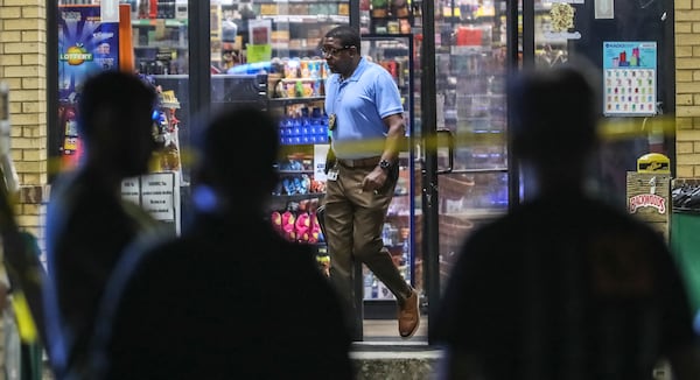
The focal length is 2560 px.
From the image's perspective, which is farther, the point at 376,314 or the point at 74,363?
the point at 376,314

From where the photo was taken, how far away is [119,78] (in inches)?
280

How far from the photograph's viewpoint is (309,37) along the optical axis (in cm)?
1803

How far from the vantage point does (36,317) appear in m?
7.70

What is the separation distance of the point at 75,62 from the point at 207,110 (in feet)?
3.14

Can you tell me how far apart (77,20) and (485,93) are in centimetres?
267

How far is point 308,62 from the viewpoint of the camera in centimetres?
1784

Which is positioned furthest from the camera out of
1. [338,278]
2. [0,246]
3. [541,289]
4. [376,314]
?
[376,314]

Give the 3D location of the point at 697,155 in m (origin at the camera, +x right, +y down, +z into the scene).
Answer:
(2.06, -0.20, 15.20)

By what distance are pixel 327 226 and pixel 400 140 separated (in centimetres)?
76

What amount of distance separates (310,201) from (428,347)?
2.41m

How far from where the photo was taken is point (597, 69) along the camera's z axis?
1538 cm

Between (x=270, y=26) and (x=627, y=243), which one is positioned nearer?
(x=627, y=243)

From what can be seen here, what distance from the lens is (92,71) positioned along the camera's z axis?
15.9 metres

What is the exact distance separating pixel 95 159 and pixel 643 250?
175cm

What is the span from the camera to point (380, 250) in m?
14.9

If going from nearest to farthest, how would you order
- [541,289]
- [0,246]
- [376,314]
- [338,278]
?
[541,289] → [0,246] → [338,278] → [376,314]

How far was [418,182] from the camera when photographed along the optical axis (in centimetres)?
1812

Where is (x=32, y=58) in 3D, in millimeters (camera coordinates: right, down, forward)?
(-1932, -798, 15570)

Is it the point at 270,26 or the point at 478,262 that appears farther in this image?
the point at 270,26

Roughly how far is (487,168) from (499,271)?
34.6 feet

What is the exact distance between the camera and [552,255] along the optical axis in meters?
5.98

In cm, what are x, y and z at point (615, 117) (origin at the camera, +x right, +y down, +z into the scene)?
(160, -44, 1546)
